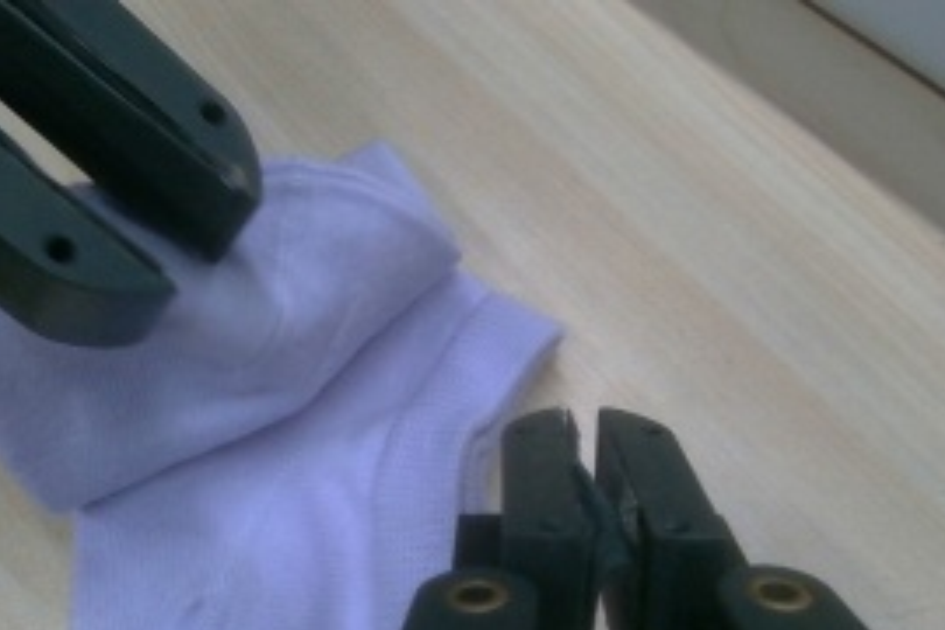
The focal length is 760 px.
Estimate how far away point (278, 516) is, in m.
0.12
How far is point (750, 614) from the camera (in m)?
0.06
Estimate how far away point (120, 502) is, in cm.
12.7
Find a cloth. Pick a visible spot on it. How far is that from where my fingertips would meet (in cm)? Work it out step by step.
Where the fingertips would meet: at (569, 464), depth ≈ 11.2 cm
Cloth: at (260, 446), depth ≈ 12.7 cm
Ahead = object depth - fingertip depth = 12.7 - 11.2 = 1.5 cm
Right of the fingertips ≈ -5.0 cm
Down from the fingertips ≈ -0.2 cm
Distance = √(ahead² + right² + down²) = √(1.5² + (-5.0)² + (-0.2)²) = 5.2 cm
